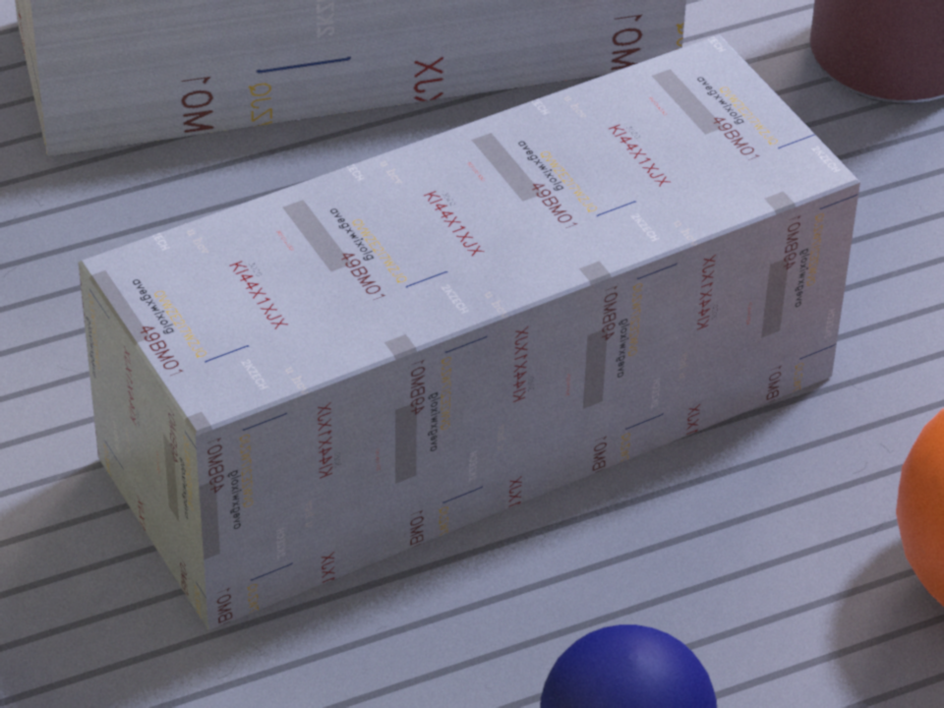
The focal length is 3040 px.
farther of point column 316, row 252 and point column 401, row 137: point column 401, row 137
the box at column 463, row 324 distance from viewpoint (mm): 748
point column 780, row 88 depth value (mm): 927
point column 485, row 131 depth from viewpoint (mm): 798
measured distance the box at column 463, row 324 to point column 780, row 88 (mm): 216
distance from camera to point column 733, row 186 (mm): 785
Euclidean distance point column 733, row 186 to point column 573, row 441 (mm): 79
